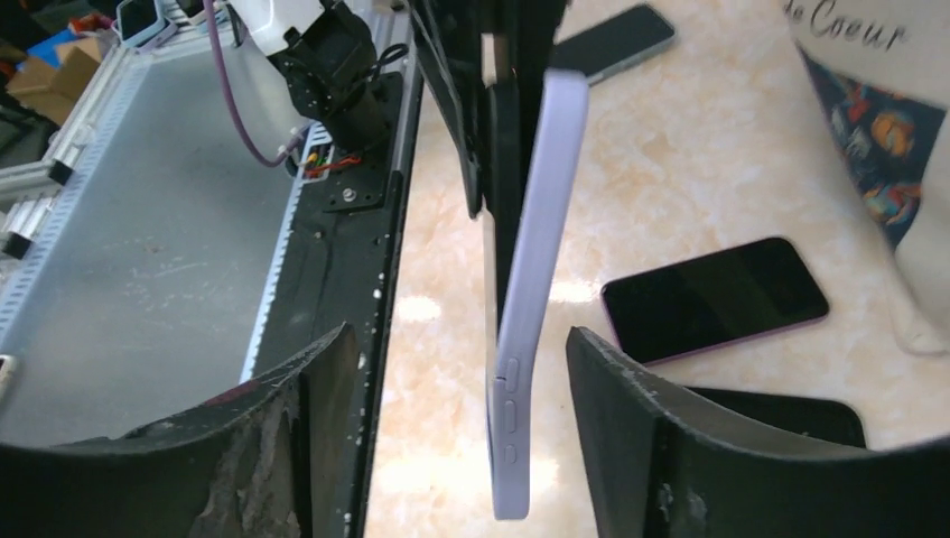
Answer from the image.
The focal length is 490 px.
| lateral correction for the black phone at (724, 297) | Right. |
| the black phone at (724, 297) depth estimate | 353mm. |
